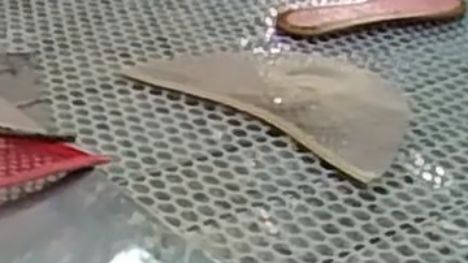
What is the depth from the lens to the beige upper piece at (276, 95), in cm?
79.6
